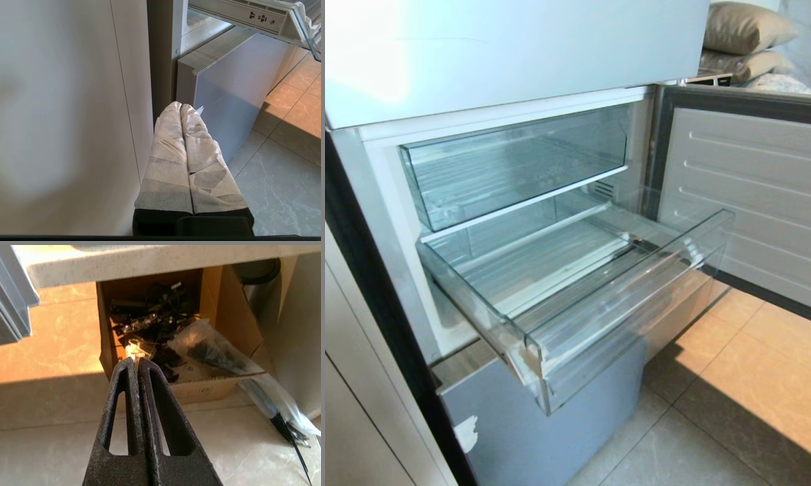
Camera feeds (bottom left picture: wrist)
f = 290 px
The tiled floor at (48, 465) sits 101.3 cm from the camera.
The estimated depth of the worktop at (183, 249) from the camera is 33.6 cm.
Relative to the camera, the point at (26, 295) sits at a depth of 32.5 cm.
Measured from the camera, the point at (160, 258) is 33.8 cm away.
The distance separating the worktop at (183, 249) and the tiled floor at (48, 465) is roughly 94.8 cm.
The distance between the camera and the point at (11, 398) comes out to 111.5 cm.
